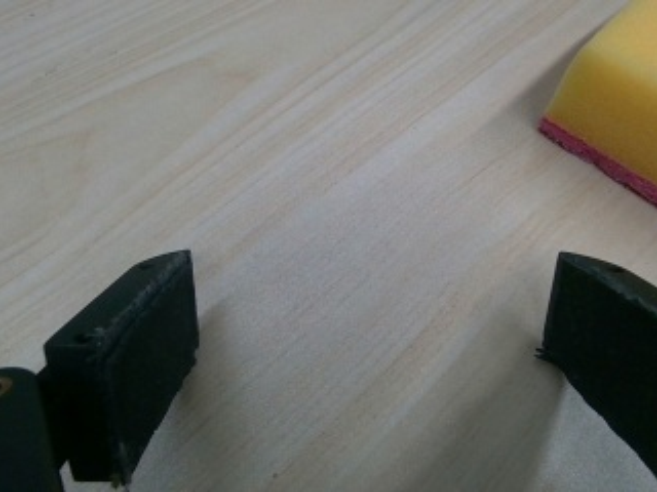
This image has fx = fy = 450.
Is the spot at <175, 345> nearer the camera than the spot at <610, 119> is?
Yes.
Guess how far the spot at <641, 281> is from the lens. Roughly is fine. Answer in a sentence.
The camera is separated from the spot at <641, 281> by 8 centimeters.
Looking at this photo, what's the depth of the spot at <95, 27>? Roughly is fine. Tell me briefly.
The spot at <95, 27> is at a depth of 16 centimeters.
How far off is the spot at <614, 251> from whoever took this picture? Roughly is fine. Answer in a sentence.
The camera sees the spot at <614, 251> at a depth of 12 centimeters.
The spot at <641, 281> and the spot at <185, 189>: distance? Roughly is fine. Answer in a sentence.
In the real scene, the spot at <641, 281> and the spot at <185, 189> are separated by 11 centimeters, point to point.
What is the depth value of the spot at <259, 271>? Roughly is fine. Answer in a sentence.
The spot at <259, 271> has a depth from the camera of 11 centimeters.
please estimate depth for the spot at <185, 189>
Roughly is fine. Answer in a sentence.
The range from the camera to the spot at <185, 189> is 13 centimeters.
